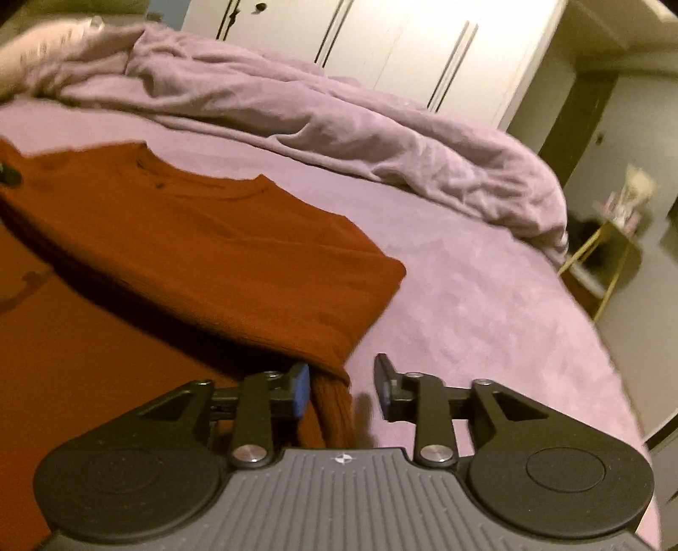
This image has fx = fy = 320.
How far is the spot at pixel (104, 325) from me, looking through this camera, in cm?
12.0 cm
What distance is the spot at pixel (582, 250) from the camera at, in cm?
153.0 cm
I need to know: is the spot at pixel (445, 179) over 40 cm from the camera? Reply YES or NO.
YES
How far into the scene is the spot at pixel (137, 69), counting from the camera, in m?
0.450 m
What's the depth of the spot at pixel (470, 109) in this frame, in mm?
1700 mm
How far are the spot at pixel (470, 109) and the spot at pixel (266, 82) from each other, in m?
1.751 m
